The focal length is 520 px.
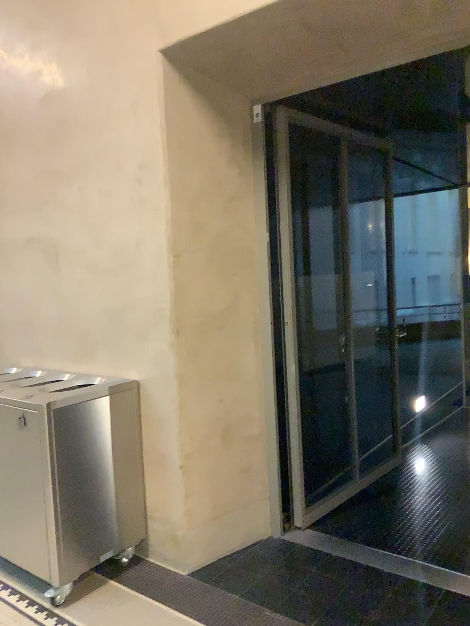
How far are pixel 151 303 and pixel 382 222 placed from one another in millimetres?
2124

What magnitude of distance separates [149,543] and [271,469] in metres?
0.79

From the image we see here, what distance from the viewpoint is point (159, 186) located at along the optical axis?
8.59 ft

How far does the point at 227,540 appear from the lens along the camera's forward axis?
2.92m

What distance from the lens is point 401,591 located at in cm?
249

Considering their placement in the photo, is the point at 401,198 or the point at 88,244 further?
the point at 401,198

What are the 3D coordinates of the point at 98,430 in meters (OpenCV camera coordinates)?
(-0.69, 0.63, 2.64)

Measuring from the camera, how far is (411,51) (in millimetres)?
2361

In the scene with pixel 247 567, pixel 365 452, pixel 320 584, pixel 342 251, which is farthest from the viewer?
pixel 365 452

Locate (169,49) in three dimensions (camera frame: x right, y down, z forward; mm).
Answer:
(-318, -1259, 2541)

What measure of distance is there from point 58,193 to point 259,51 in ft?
4.80

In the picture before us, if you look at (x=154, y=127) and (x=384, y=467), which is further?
(x=384, y=467)

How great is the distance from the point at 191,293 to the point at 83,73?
141 cm

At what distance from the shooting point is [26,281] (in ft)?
11.3

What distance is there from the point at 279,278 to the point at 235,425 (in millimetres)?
887

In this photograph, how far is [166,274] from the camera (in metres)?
2.62

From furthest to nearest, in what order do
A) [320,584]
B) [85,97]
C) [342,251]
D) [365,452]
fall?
[365,452] → [342,251] → [85,97] → [320,584]

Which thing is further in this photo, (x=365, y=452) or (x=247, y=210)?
(x=365, y=452)

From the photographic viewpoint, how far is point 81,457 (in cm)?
255

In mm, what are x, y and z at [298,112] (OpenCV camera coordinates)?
(390, -1169, 3133)

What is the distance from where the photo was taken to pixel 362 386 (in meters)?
3.84

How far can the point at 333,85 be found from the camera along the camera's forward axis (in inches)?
120

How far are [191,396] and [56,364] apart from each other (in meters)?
1.05
